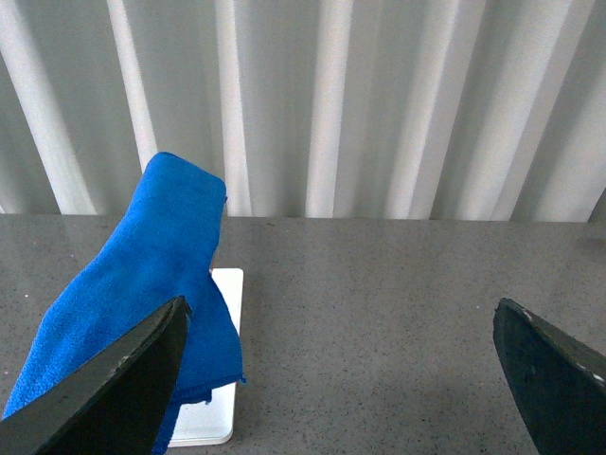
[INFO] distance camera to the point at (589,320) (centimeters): 51
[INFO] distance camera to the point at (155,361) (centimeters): 8
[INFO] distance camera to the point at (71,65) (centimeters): 56
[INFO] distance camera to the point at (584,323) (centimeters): 50
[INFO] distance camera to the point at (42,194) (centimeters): 69
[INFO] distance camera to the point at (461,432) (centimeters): 36
